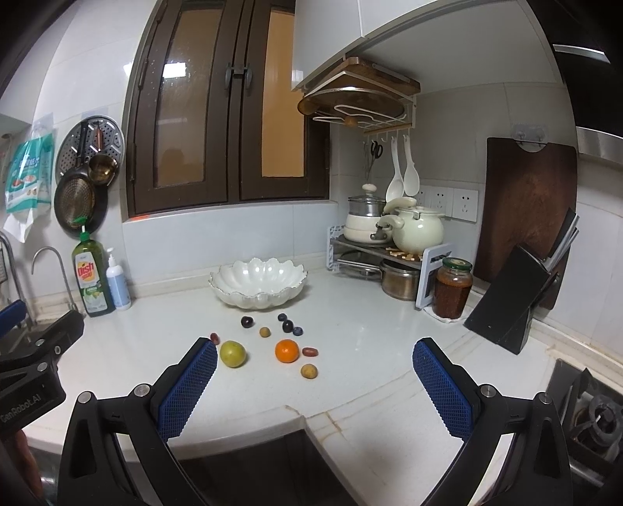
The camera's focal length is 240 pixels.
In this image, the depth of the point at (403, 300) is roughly 26 inches.
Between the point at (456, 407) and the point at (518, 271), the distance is 19 inches.
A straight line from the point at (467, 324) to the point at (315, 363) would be 15 inches long.
